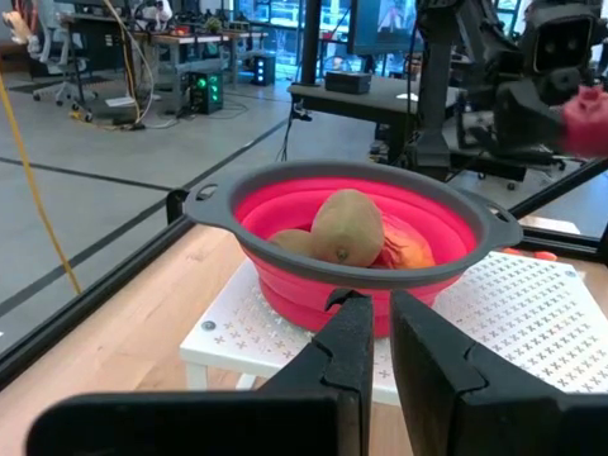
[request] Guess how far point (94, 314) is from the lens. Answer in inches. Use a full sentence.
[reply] Point (94, 314) lies at roughly 19.8 in from the camera.
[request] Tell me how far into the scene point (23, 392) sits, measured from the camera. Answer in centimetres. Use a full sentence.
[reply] Point (23, 392) has a depth from the camera of 40.1 cm.
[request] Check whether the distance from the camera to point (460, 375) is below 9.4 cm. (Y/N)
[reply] Y
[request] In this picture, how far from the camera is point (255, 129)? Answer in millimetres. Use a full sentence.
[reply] In camera coordinates, point (255, 129) has a depth of 4548 mm.
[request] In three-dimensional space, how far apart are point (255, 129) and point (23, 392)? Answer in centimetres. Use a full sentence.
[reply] Point (255, 129) and point (23, 392) sit about 433.2 cm from each other.
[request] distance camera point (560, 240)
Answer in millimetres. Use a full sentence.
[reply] Point (560, 240) sits 728 mm from the camera.
